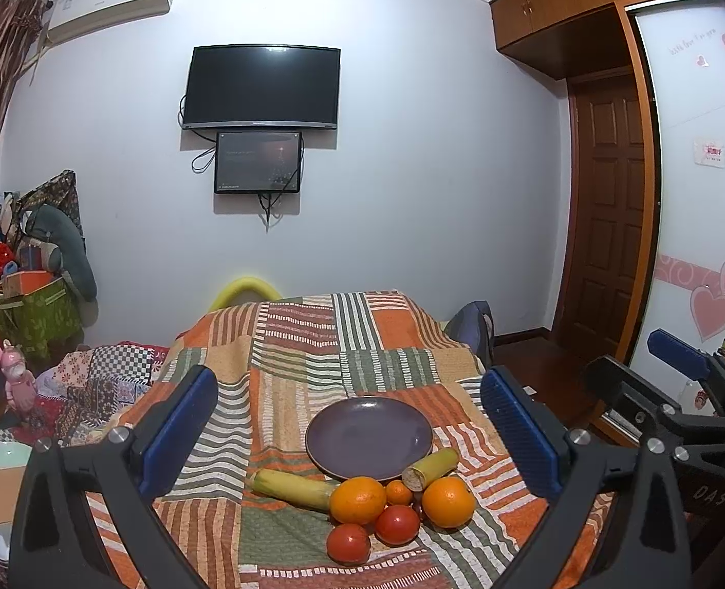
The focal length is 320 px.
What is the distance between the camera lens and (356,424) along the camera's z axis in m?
0.49

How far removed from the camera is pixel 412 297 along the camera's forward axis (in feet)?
5.81

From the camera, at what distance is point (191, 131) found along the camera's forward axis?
1.17m

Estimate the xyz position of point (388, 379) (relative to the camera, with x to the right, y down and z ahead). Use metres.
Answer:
(0.058, 0.185, 0.671)

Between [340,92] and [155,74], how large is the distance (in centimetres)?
96.3

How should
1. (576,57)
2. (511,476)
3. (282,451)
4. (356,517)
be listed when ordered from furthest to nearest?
(576,57)
(282,451)
(511,476)
(356,517)

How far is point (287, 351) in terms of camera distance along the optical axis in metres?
0.67

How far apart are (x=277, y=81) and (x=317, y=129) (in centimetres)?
31.5

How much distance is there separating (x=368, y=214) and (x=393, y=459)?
131.1 cm

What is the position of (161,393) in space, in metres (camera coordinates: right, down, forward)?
(-0.367, 0.189, 0.476)

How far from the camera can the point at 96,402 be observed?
63.1cm

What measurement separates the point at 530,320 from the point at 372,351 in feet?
6.25

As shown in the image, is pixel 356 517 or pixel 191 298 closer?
pixel 356 517

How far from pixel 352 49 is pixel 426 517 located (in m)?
1.80

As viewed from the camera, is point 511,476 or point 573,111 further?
point 573,111

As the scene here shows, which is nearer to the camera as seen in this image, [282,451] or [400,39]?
[282,451]

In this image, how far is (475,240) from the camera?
5.883 feet

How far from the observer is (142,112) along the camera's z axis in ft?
3.45

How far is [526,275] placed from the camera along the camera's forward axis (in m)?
2.02

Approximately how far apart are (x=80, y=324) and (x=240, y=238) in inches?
42.16

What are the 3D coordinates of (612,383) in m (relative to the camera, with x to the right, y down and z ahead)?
(0.106, 0.039, 0.099)

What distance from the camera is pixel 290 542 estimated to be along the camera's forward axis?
260 mm

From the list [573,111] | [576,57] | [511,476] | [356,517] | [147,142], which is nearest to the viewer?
[356,517]
